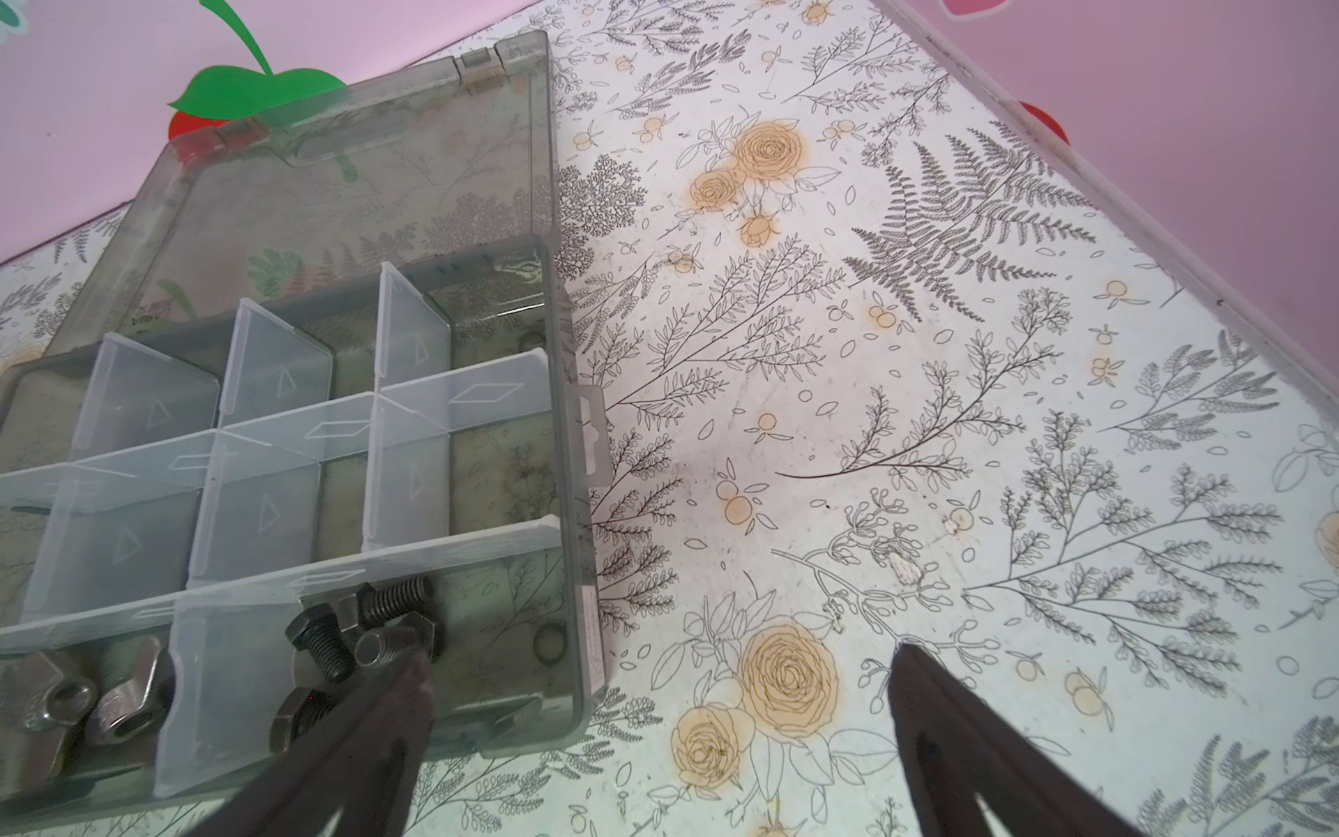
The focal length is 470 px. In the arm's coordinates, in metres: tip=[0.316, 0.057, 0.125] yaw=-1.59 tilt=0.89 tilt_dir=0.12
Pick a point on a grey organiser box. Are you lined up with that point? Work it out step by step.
Grey organiser box: at (286, 443)
Spot straight below the gripper: (706, 655)
Gap right in the image: about -0.192 m
Gap up in the image: about 0.081 m
Image right, in the arm's axes = (cos(yaw), sin(yaw)) = (cos(-1.59), sin(-1.59)) = (-0.019, -1.000)
Image up, in the arm's axes = (-sin(yaw), cos(yaw)) = (1.000, -0.019)
Move = gap right * image right + gap up * image up = -0.192 * (-0.019, -1.000) + 0.081 * (1.000, -0.019) = (0.085, 0.190) m
Target = tip + move = (0.316, 0.057) + (0.085, 0.190) = (0.401, 0.247) m
Distance to move = sqrt(0.085^2 + 0.190^2) = 0.208 m
Lined up (within 0.02 m)? 0.208 >= 0.02, so no
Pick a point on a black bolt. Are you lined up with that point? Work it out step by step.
Black bolt: at (314, 632)
Spot straight below the gripper: (706, 655)
Gap right in the image: about -0.168 m
Gap up in the image: about 0.006 m
Image right, in the arm's axes = (cos(yaw), sin(yaw)) = (cos(-1.59), sin(-1.59)) = (-0.019, -1.000)
Image up, in the arm's axes = (-sin(yaw), cos(yaw)) = (1.000, -0.019)
Move = gap right * image right + gap up * image up = -0.168 * (-0.019, -1.000) + 0.006 * (1.000, -0.019) = (0.009, 0.168) m
Target = tip + move = (0.316, 0.057) + (0.009, 0.168) = (0.325, 0.225) m
Distance to move = sqrt(0.009^2 + 0.168^2) = 0.168 m
Lined up (within 0.02 m)? 0.168 >= 0.02, so no
